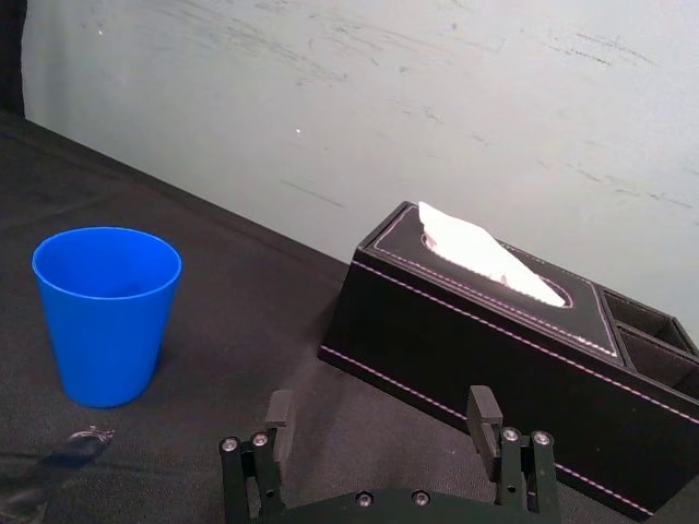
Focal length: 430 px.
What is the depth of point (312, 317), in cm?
35.4
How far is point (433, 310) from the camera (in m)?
0.267
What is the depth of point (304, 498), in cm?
22.2
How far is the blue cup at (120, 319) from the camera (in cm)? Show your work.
Physical size ≈ 9.4 cm
Edges: (98, 228), (139, 394)
Size in the image = √((139 - 98)² + (394 - 228)²) = 171 px
Depth = focal length × physical size / size in the image = 430 × 9.4 / 171 = 23.6 cm
